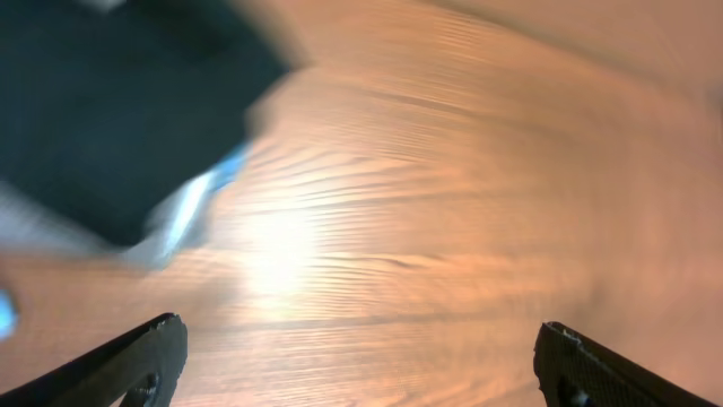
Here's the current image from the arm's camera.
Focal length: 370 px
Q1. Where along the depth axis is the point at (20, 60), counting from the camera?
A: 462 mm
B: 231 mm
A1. B

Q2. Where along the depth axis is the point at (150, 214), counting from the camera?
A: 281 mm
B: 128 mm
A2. A

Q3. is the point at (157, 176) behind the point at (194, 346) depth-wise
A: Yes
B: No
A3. B

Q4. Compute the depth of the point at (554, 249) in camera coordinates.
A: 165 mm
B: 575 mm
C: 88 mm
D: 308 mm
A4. B

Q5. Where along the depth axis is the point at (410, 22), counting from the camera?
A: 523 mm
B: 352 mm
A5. A

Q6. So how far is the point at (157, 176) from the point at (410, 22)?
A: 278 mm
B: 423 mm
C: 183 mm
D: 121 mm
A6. B

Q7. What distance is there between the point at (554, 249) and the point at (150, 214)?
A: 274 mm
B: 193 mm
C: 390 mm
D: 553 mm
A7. D

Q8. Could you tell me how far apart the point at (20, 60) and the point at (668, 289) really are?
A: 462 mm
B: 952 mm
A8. B

